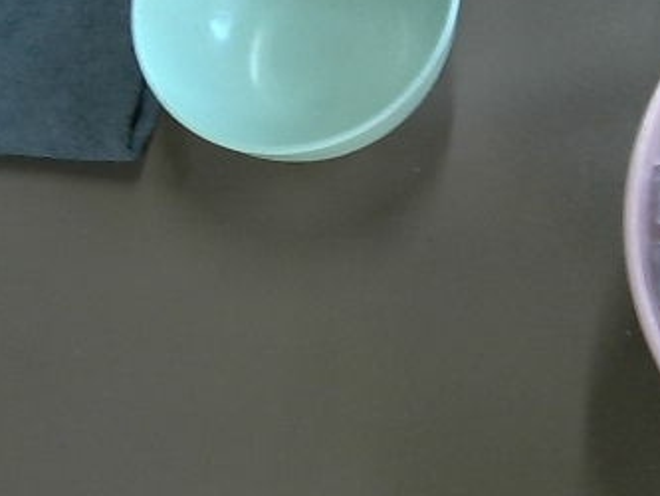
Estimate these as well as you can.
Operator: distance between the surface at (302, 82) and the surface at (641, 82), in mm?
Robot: ~145 millimeters
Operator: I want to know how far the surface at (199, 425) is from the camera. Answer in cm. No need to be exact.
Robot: 40 centimeters.
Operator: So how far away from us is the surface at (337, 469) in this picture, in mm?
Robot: About 375 millimeters.
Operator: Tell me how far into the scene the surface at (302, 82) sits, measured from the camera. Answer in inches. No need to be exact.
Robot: Approximately 16 inches.
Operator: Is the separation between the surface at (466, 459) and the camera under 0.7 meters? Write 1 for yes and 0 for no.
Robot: 1
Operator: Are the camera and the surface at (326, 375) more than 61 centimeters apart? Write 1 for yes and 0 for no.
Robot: 0
